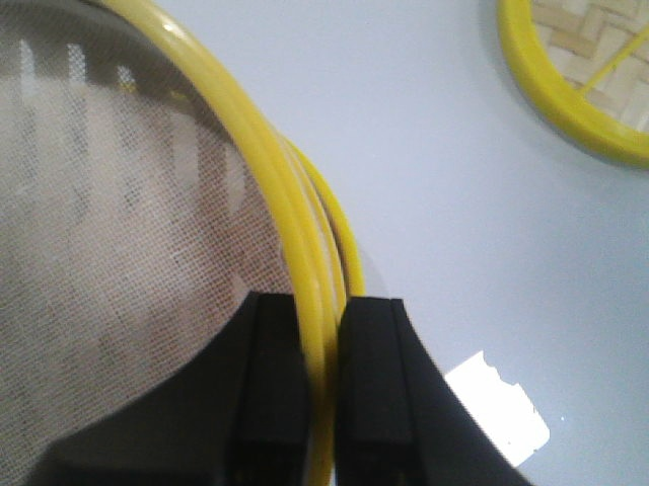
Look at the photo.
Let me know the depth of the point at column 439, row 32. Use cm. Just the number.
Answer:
33.6
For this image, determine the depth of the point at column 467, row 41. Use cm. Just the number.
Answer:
33.7
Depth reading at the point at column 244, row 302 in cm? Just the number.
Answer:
10.8
